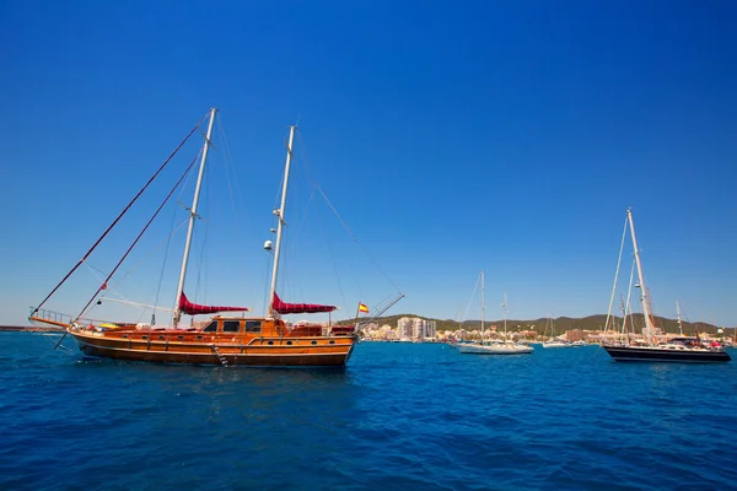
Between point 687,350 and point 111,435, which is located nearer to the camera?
point 111,435

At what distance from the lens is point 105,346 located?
100ft

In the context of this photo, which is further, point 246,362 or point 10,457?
point 246,362

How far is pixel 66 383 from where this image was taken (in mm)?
20469

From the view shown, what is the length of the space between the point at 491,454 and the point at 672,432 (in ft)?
28.4

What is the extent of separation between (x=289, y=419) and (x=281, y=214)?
22584mm

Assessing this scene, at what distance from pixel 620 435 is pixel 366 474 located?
1038 cm

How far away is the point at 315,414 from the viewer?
49.2 feet

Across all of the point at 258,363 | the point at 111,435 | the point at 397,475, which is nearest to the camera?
the point at 397,475

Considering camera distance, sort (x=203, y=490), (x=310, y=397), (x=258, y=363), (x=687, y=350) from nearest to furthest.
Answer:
(x=203, y=490)
(x=310, y=397)
(x=258, y=363)
(x=687, y=350)

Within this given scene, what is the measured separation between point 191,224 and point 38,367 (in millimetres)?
15818

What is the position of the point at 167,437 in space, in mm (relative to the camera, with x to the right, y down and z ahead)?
(-6130, 5868, 11008)

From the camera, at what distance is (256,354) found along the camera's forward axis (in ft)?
94.0

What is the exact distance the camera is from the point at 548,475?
9.02 meters

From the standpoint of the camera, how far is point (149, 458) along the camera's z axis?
9195 mm

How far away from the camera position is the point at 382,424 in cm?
1402

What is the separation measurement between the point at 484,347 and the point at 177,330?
192ft

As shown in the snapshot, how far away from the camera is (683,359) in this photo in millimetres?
48969

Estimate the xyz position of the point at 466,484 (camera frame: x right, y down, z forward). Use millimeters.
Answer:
(2274, 5564, 8398)

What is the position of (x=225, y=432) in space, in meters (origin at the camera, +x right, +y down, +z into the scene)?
(-4.67, 6.11, 11.77)

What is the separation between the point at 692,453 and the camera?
1123 centimetres

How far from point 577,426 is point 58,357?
4784 cm

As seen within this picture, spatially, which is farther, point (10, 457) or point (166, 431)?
point (166, 431)
